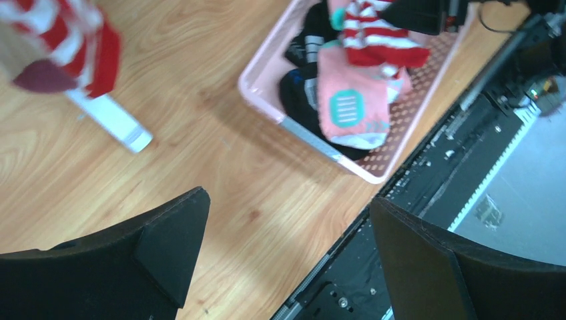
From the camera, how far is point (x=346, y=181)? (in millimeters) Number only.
428
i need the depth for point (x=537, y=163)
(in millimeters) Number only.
516
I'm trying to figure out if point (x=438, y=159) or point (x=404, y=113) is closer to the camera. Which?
point (x=404, y=113)
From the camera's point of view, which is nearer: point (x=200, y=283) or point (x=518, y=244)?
point (x=200, y=283)
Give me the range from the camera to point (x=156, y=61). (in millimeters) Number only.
371
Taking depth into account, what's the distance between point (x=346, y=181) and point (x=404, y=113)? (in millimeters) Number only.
126
